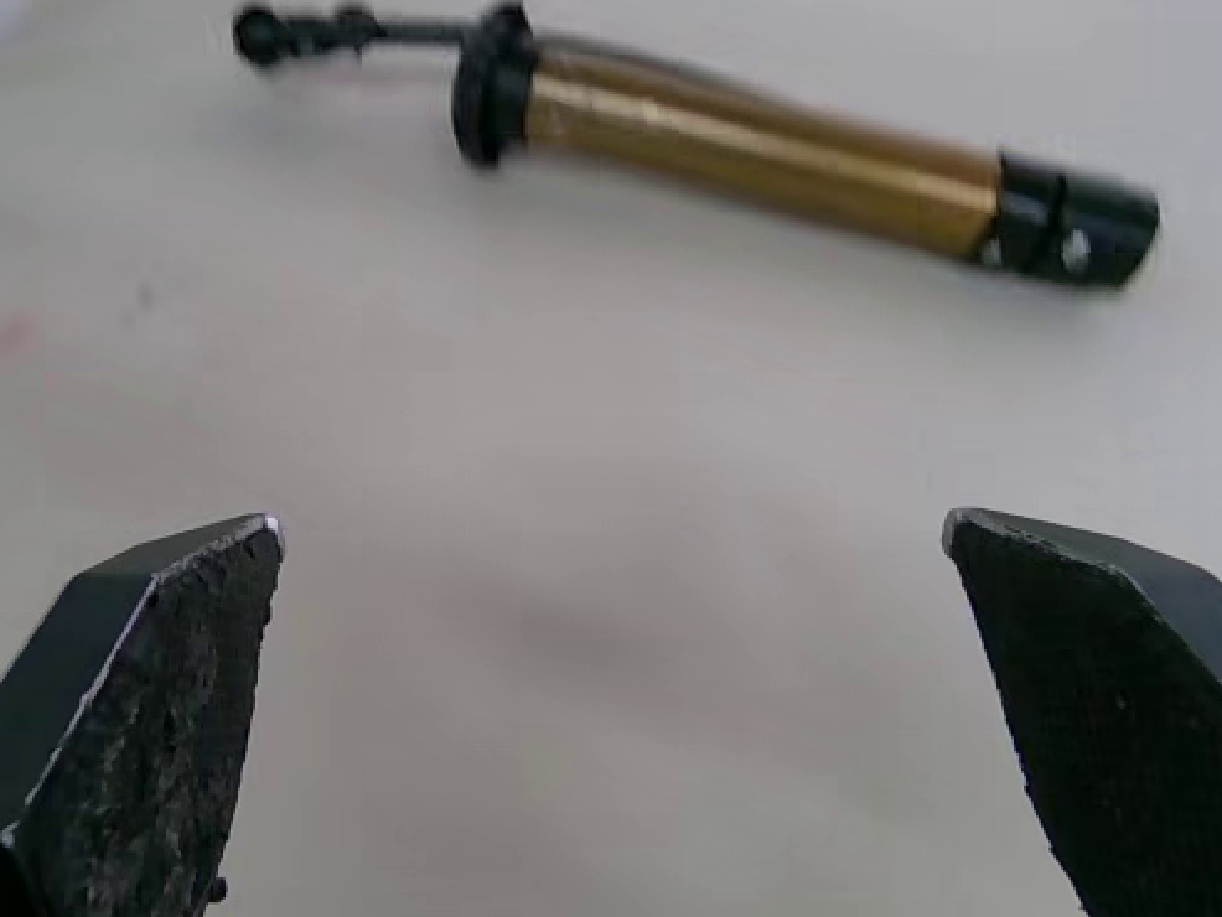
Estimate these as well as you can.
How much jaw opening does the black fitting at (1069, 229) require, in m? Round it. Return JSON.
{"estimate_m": 0.03}
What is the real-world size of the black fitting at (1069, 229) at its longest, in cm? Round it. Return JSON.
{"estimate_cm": 4}
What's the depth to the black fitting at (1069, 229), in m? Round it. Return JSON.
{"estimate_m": 0.25}
